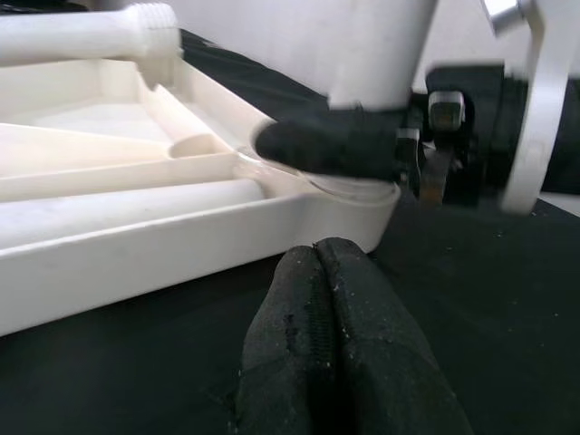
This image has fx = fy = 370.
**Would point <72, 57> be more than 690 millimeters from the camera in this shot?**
nope

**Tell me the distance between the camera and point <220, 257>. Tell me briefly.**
Measured from the camera, point <220, 257> is 175 millimeters away.

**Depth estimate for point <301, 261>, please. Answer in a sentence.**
The distance from the camera to point <301, 261> comes out to 80 millimeters.

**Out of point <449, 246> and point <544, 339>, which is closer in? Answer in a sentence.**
In this photo, of point <449, 246> and point <544, 339>, the one closer to the camera is point <544, 339>.

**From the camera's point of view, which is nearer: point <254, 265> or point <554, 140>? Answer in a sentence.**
Comparing point <254, 265> with point <554, 140>, the nearer to the camera is point <554, 140>.

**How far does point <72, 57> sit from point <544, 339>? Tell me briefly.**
The 3D distance between point <544, 339> and point <72, 57> comes to 393 millimeters.

